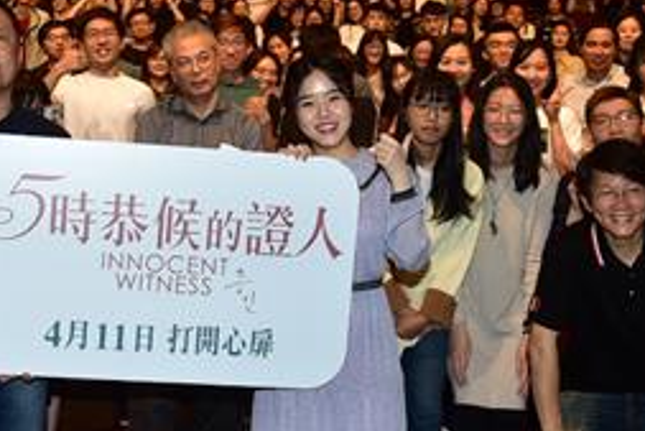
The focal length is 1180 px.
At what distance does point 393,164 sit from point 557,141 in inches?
78.5

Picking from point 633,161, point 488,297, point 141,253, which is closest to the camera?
point 141,253

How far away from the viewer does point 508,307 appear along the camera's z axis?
3.64 metres

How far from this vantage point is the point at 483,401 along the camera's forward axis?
3681 mm

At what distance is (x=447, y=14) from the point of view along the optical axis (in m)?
10.1

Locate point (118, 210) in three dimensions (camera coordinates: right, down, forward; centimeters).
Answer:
(-45, -1, 256)

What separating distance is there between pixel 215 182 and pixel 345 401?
2.04 ft

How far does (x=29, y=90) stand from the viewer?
4.30 meters

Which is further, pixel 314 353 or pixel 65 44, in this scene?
pixel 65 44

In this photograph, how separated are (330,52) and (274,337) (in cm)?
96

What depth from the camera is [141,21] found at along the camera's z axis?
6.18 meters

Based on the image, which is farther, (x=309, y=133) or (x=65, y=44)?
(x=65, y=44)

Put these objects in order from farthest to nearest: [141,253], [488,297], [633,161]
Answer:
1. [488,297]
2. [633,161]
3. [141,253]

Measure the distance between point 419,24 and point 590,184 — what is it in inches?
242

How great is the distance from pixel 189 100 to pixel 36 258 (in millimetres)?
1284

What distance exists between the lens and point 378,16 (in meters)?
9.50

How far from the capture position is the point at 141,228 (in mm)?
2574

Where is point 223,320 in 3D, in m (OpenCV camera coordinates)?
(-0.22, 0.23, 2.62)

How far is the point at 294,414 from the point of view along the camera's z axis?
282 cm

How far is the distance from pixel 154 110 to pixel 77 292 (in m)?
1.33

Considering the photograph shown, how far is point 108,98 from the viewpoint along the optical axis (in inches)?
182

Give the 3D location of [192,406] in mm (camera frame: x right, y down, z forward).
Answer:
(-420, 614, 3787)

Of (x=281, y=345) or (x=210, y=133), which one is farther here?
(x=210, y=133)
